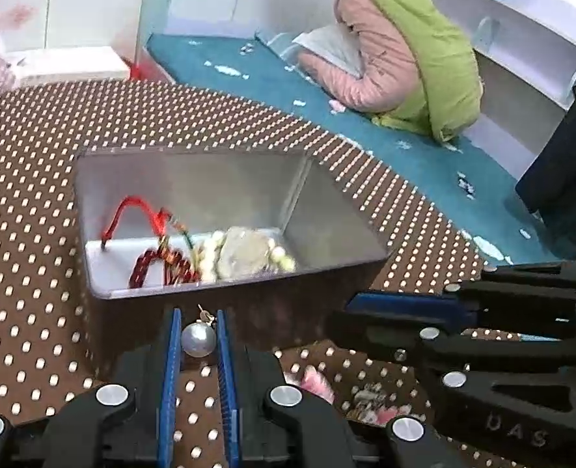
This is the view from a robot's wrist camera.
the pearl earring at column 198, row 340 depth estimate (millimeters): 118
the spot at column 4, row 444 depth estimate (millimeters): 52
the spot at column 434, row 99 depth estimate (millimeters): 1288
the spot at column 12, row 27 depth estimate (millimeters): 1061
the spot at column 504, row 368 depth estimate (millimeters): 105
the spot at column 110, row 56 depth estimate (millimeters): 1260
